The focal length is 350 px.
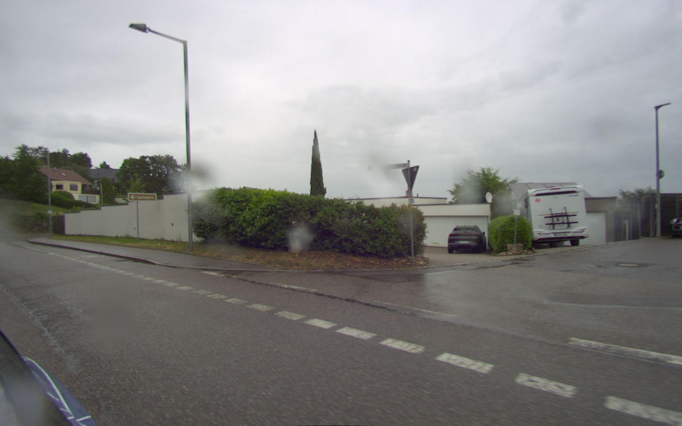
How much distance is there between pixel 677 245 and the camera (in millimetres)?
12794

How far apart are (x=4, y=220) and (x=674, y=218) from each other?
77.9 meters

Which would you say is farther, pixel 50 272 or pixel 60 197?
pixel 60 197

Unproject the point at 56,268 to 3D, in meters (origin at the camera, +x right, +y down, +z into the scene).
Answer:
(-9.23, 1.82, 11.69)

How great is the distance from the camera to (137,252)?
15.9 m

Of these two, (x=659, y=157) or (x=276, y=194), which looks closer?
(x=276, y=194)

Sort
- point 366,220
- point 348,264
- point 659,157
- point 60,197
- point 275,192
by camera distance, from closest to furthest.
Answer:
point 348,264
point 366,220
point 275,192
point 659,157
point 60,197

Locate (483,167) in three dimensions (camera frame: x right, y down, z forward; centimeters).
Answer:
(1327, -385, 3174)

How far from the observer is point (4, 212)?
62.1m

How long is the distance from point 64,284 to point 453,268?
979 cm

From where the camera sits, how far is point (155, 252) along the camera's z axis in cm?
1513

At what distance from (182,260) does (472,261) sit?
981 cm

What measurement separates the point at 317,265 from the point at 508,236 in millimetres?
8564

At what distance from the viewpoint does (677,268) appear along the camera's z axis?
28.3 feet

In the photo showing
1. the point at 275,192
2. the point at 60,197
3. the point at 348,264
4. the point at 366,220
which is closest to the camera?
the point at 348,264

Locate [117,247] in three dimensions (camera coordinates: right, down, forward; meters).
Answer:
(-11.79, 1.87, 19.18)

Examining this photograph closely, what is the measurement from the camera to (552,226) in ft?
54.6

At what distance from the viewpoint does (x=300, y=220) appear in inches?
479

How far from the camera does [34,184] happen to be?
65123 mm

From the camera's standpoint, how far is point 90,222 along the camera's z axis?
98.1 feet

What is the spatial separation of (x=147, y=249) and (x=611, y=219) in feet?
85.2

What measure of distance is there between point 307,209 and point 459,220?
15.1m

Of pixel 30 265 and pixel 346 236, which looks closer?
pixel 346 236
